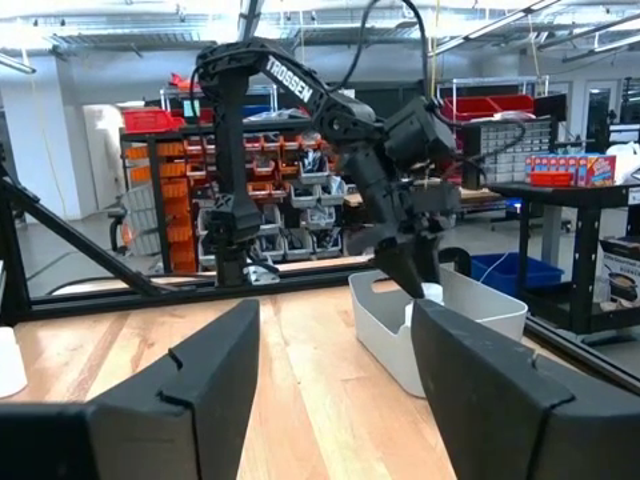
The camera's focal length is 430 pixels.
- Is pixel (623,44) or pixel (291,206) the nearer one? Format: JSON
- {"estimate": "pixel (291,206)"}
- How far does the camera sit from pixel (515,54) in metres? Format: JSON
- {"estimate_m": 5.23}
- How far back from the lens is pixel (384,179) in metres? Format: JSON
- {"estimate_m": 0.56}
